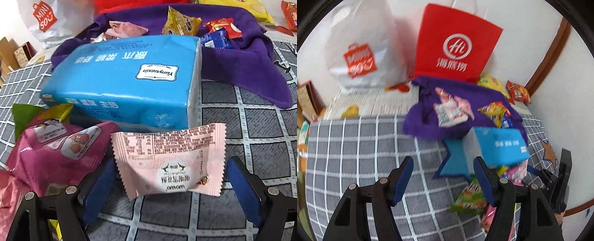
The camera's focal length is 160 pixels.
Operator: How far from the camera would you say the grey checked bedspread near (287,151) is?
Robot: Its depth is about 98 millimetres.
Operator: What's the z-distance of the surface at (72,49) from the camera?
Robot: Close to 266 millimetres.
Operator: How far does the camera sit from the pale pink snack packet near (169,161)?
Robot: Maybe 101 millimetres.
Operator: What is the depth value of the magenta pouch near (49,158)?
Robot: 87 millimetres from the camera.
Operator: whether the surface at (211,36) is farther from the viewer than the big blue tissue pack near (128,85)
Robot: Yes
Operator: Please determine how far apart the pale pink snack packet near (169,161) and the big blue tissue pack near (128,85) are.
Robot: That's roughly 57 millimetres.
